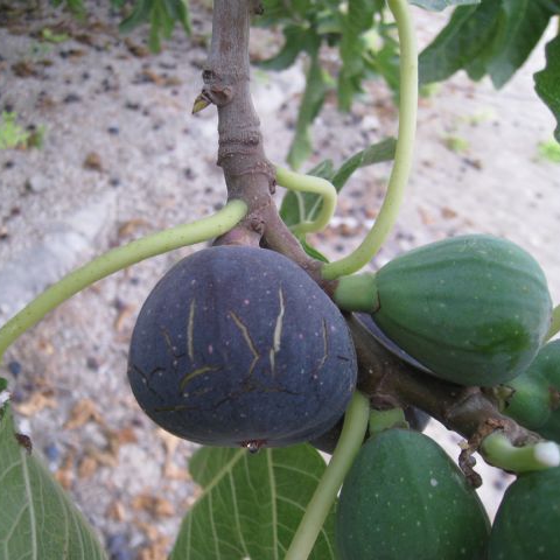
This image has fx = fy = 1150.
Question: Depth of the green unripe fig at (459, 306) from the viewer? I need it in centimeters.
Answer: Roughly 25.2 centimeters

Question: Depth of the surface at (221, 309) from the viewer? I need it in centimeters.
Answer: Roughly 24.5 centimeters

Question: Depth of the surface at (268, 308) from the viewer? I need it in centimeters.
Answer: Roughly 24.6 centimeters

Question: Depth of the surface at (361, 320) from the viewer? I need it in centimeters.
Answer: Roughly 28.1 centimeters

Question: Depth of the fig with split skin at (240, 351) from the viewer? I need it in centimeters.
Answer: Roughly 24.2 centimeters

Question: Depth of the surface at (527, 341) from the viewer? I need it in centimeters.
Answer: Roughly 25.0 centimeters

